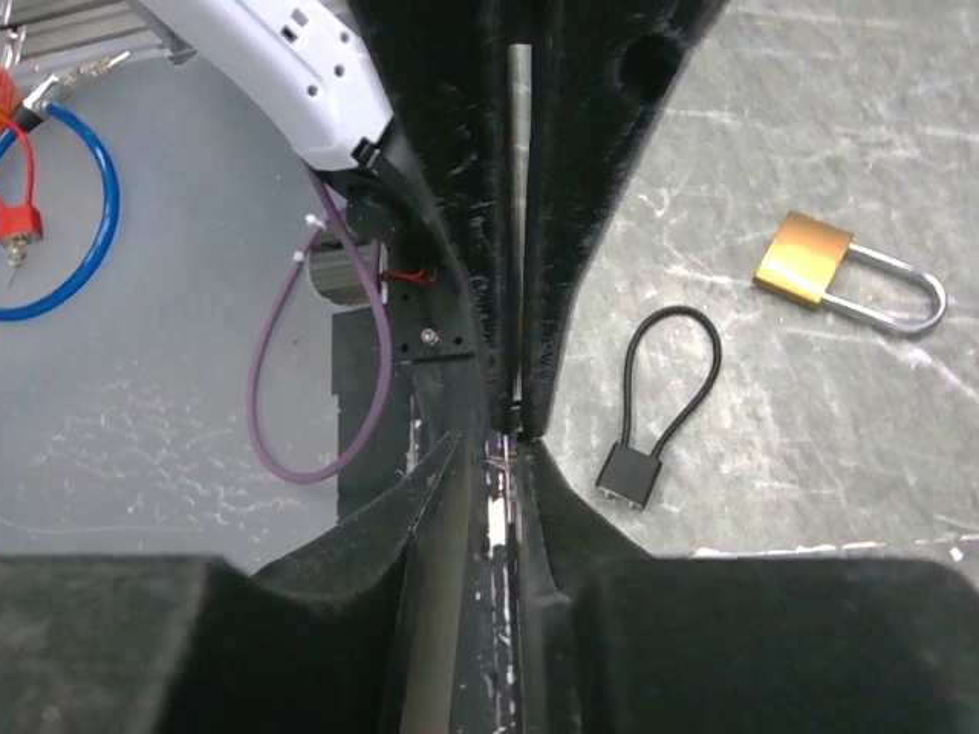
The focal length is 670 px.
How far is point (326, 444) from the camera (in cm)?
47.7
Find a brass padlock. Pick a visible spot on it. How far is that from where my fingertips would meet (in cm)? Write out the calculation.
Where the fingertips would meet: pixel (491, 447), depth ≈ 14.9 cm
Brass padlock: pixel (813, 245), depth ≈ 43.7 cm
Ahead = object depth − fingertip depth = 43.7 − 14.9 = 28.8 cm
Right of the fingertips ≈ 20.1 cm
Down from the fingertips ≈ -9.7 cm
Distance = √(ahead² + right² + down²) = √(28.8² + 20.1² + (-9.7)²) = 36.4 cm
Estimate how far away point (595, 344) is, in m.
0.465
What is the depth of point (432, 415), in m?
0.469
